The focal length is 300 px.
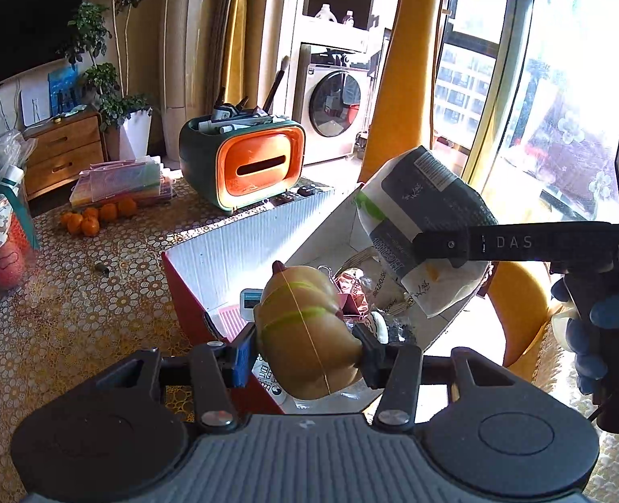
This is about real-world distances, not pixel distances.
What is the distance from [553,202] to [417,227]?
7.275 feet

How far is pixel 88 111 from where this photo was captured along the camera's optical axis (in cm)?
119.8

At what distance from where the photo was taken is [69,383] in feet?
0.75

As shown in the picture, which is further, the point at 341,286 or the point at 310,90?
the point at 310,90

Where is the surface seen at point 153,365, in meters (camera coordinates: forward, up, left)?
(0.077, -0.034, 0.047)

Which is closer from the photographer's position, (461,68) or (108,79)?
(108,79)

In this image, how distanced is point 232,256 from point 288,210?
0.276ft

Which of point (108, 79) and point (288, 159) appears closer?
point (288, 159)

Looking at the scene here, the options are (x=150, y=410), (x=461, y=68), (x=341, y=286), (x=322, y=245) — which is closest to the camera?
(x=150, y=410)

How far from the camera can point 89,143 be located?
4.008 feet

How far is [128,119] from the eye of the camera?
130.4 cm

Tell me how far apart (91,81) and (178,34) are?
0.56m

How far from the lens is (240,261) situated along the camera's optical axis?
1.100ft

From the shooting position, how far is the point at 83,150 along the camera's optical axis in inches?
47.63

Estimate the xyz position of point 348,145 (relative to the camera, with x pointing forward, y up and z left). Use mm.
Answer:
(2255, 827, -305)

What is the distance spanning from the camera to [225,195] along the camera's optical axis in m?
0.47

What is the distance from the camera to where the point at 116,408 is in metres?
0.05

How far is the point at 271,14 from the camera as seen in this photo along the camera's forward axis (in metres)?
1.21

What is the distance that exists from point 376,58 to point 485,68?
0.95m

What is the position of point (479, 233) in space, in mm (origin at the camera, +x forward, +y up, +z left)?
(137, 9, -87)

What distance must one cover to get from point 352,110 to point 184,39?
1306 millimetres

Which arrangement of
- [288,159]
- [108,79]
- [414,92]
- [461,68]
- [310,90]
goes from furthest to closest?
[461,68] > [310,90] > [108,79] > [414,92] > [288,159]

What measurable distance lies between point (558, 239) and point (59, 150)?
1.81 metres
